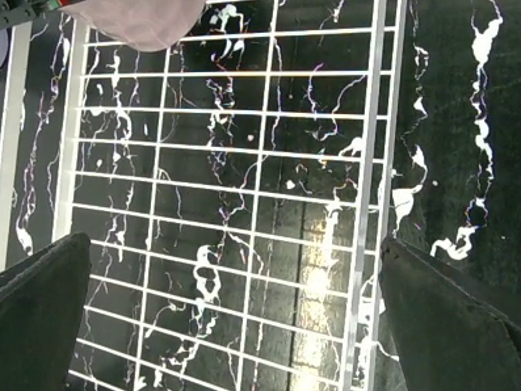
> Tell me which way, left or right, the TCP should go for the mauve cup near (151, 9).
left
> what depth is the mauve cup near (151, 9) at
In inches, please.
12.7
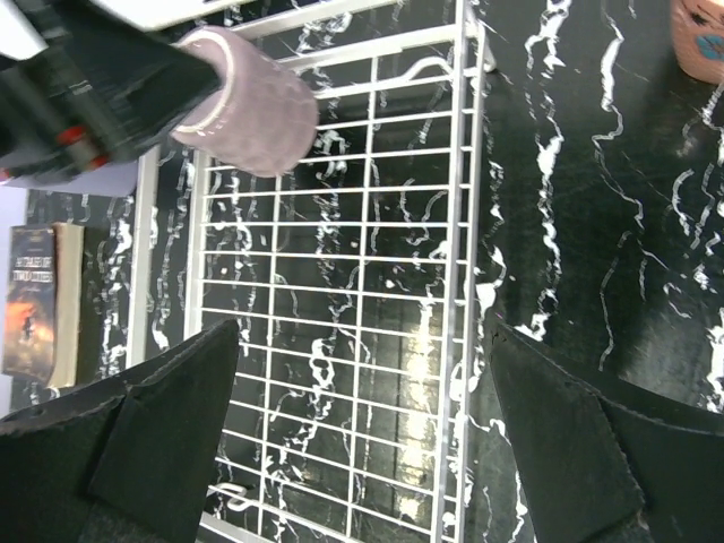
> Tell me which way, left or right, the TCP should go for the mauve cup near (255, 125).
left
> what depth is the mauve cup near (255, 125) at
In inches, please.
12.1
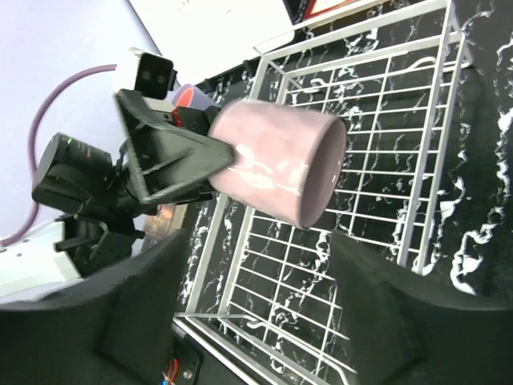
> Tell me which way, left or right, the TCP should go for the mauve cup near (284, 172).
right
> what depth is the mauve cup near (284, 172) at
In inches, please.
8.4
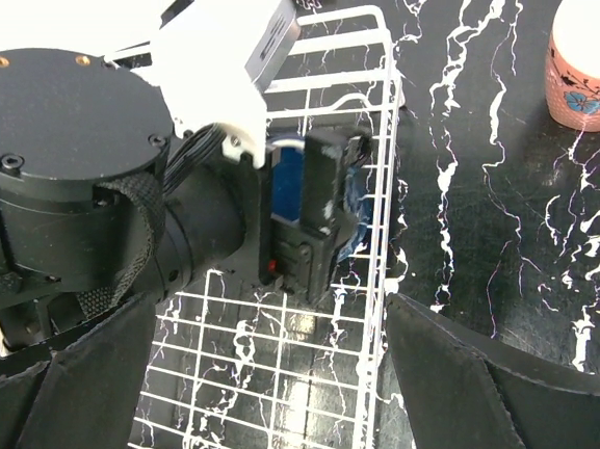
> Tell me which way, left or right, the TCP should go for the mauve cup near (573, 54).
right
> what depth is the mauve cup near (573, 54) at
In inches, please.
9.6
